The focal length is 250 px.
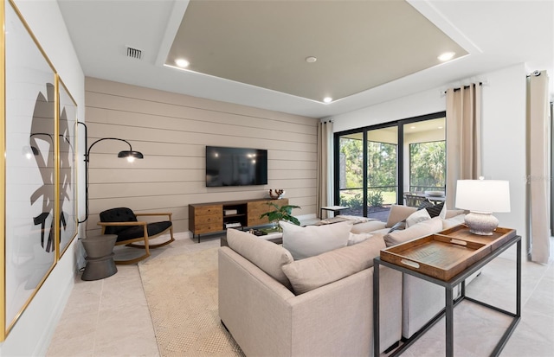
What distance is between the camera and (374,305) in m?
1.47

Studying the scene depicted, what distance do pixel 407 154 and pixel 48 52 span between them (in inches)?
202

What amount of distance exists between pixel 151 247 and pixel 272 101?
11.1ft

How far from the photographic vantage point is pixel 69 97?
7.90ft

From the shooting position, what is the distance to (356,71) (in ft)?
11.6

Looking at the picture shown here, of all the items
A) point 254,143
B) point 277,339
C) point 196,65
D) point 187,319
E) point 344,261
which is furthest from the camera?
point 254,143

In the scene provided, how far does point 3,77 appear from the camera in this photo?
105 cm

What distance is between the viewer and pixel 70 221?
238cm

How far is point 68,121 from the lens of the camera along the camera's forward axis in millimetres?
2344

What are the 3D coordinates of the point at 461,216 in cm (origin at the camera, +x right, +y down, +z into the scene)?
(212, 44, 281)

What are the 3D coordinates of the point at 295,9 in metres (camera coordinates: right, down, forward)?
(0.17, -1.51, 2.20)

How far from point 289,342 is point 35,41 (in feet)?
7.32

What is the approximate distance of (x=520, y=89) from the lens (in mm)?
3277

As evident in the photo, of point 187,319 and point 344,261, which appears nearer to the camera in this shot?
point 344,261

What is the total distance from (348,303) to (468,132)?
368 cm

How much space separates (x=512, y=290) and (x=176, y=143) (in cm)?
494

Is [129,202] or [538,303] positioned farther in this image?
[129,202]

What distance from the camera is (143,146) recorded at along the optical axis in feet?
13.5

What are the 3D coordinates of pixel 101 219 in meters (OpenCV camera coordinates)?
(-2.41, 0.57, 3.38)

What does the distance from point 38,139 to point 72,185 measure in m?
1.20

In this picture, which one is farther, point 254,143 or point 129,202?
point 254,143

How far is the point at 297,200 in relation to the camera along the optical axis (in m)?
6.06

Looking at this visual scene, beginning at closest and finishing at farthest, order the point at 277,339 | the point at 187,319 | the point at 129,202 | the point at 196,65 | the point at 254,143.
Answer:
the point at 277,339
the point at 187,319
the point at 196,65
the point at 129,202
the point at 254,143
